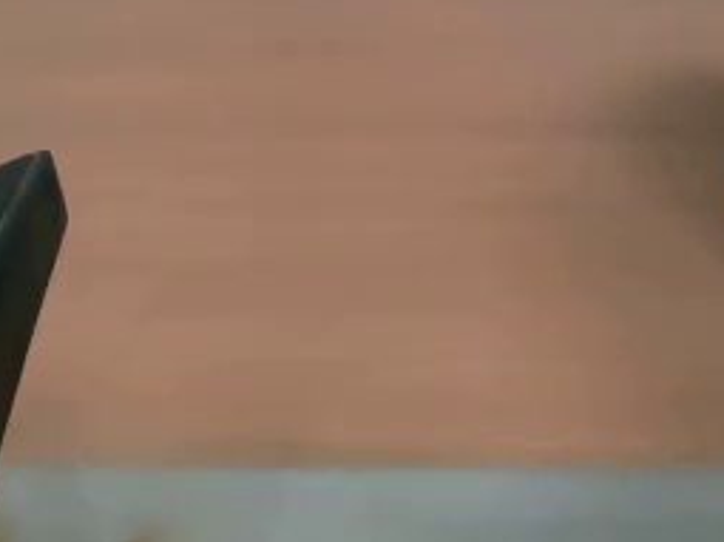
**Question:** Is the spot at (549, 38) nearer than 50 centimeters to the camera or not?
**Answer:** No.

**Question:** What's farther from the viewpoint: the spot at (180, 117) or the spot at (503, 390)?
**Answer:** The spot at (180, 117).

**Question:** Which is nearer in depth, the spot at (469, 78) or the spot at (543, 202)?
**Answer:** The spot at (543, 202).

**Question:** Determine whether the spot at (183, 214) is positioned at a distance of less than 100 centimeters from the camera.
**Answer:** Yes.

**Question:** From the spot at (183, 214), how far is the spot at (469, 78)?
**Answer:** 23.8 centimeters.

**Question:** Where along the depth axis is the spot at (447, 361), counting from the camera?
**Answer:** 43.8 centimeters.

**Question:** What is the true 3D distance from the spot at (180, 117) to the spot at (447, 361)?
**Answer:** 26.8 centimeters.

